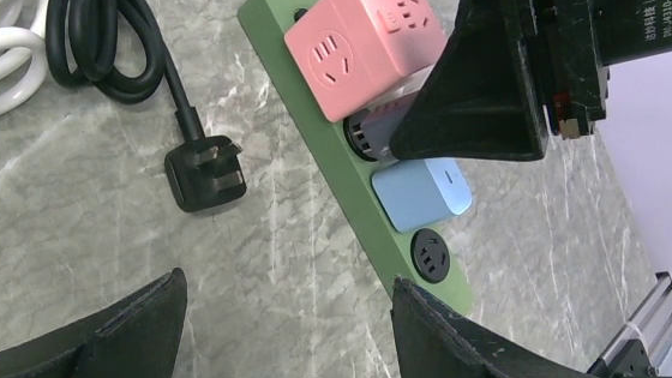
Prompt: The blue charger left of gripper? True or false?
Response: False.

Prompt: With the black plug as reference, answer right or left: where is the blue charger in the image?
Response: right

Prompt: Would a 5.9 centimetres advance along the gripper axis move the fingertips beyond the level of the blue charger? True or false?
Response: False.

